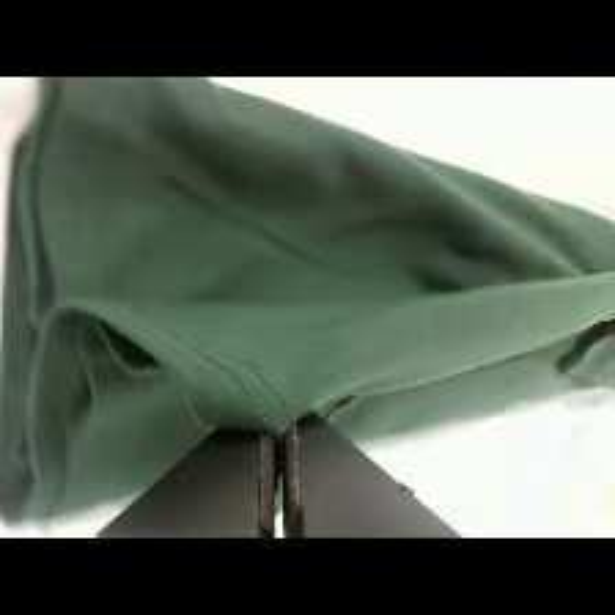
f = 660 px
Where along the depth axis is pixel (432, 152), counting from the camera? 14.1 inches
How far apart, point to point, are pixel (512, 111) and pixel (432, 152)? 3.5 inches
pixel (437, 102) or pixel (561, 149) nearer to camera pixel (437, 102)
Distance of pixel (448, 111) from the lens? 14.3 inches
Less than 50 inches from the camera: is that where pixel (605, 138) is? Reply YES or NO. YES
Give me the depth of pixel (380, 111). 12.7 inches
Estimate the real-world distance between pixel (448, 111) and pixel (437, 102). 0.5 inches
